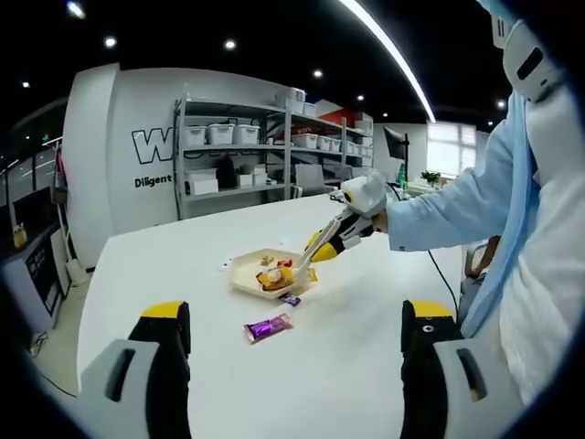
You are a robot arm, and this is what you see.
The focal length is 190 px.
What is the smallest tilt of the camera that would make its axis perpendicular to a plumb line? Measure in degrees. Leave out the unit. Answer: 17
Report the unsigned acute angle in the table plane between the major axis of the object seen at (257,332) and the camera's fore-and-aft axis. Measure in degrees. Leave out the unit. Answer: 65
